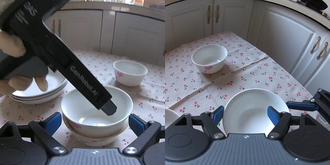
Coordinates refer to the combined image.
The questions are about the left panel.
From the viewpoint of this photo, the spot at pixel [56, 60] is 98 mm away.
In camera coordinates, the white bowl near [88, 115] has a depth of 196 mm.
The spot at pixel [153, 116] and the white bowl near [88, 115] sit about 163 mm from each other.
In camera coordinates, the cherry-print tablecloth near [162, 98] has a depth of 297 mm.
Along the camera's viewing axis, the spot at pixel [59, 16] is 839 mm out.
